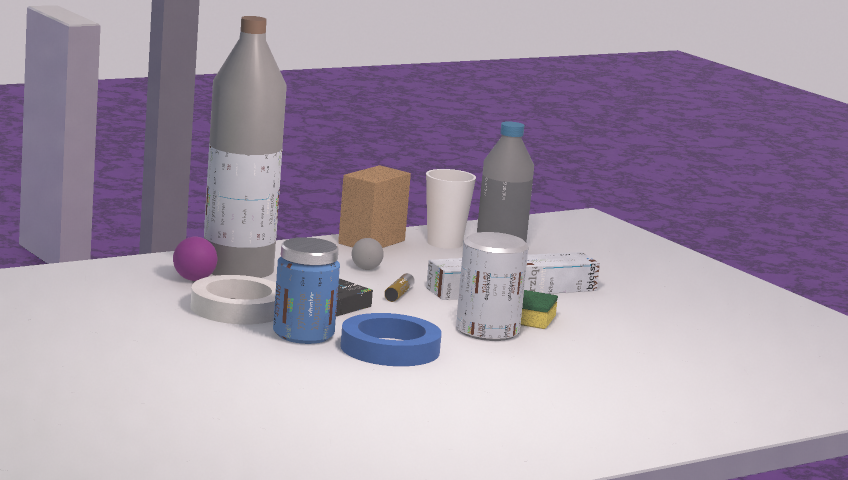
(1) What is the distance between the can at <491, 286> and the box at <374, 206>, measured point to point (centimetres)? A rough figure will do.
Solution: 35 centimeters
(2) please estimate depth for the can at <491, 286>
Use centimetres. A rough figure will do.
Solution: 239 centimeters
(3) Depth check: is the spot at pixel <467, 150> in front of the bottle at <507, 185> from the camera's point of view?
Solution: Nope
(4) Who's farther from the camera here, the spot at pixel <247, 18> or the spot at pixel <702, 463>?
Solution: The spot at pixel <247, 18>
